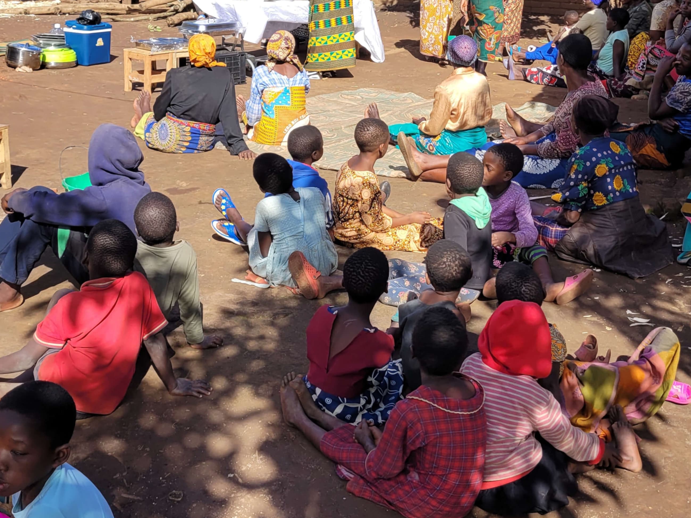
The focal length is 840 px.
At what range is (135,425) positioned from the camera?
12.4ft

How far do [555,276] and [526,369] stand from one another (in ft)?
7.66

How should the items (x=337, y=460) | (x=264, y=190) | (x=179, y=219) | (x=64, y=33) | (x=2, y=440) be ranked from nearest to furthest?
1. (x=2, y=440)
2. (x=337, y=460)
3. (x=264, y=190)
4. (x=179, y=219)
5. (x=64, y=33)

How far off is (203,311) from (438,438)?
85.1 inches

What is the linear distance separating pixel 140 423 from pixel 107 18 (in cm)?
1194

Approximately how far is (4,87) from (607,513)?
841cm

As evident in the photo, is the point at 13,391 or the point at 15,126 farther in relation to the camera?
the point at 15,126

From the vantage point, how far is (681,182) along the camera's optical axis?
6828 millimetres

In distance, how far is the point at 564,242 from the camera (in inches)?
216

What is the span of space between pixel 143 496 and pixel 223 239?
263 centimetres

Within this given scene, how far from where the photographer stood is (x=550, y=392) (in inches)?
132

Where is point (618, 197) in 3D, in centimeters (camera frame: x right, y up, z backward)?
(171, 38, -524)

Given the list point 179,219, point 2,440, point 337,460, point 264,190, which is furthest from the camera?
point 179,219

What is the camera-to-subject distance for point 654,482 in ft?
11.5

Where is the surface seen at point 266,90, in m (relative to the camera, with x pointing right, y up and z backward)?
(-0.72, 1.54, -7.67)

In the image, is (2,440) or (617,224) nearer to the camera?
(2,440)

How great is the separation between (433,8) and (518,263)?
857 cm

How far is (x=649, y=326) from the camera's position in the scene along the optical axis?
4735 mm

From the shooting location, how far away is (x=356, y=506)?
3323mm

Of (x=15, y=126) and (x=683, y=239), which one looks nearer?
(x=683, y=239)

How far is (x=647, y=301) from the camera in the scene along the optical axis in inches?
198

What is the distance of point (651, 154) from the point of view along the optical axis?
7226 mm

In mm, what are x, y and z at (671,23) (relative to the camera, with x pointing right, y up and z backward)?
(3691, 2665, -9384)
